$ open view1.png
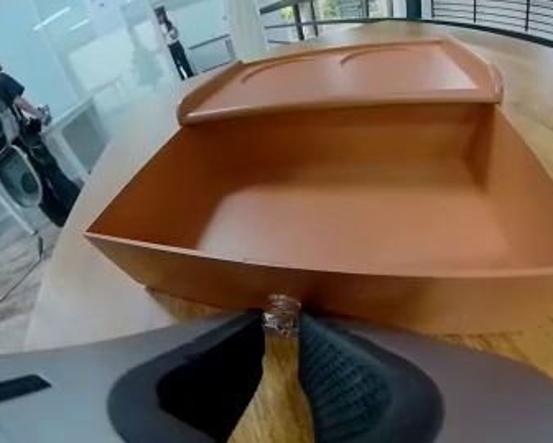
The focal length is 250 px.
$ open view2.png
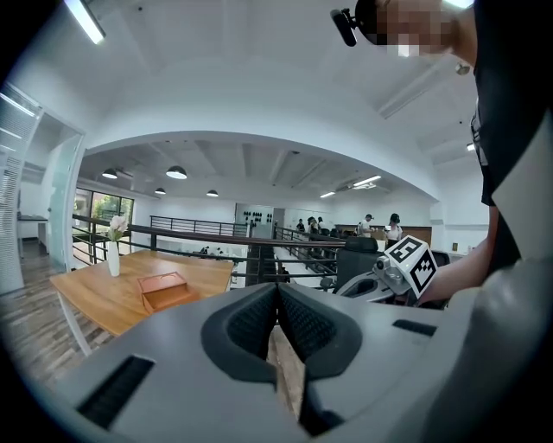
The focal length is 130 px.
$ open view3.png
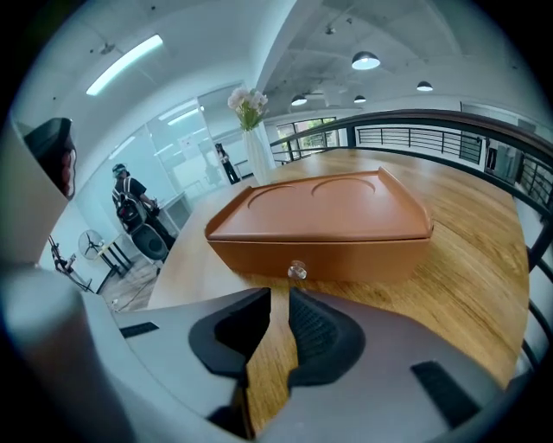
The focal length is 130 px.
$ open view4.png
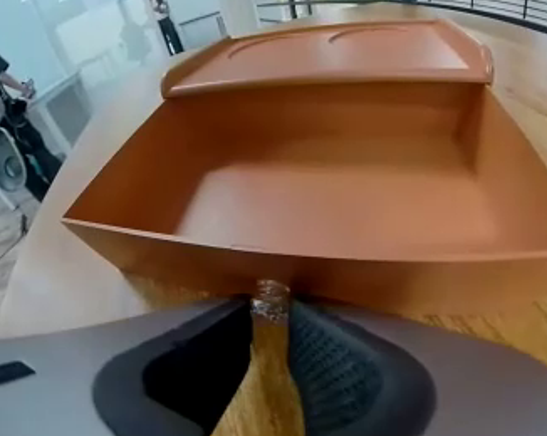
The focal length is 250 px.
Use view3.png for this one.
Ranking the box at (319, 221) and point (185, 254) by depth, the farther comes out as point (185, 254).
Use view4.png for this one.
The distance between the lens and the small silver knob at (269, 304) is 11.3 cm.
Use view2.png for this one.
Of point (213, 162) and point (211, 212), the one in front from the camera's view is point (213, 162).
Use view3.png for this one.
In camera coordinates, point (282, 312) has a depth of 12.5 cm.
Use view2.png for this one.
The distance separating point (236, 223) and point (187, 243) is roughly 255.8 cm.
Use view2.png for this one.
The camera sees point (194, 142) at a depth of 349.8 cm.
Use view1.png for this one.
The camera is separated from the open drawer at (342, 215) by 16.5 cm.
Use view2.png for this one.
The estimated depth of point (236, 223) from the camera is 645.3 cm.
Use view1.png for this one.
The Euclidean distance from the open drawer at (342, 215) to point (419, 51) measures 17.3 cm.
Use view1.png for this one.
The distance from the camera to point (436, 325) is 11.0 cm.
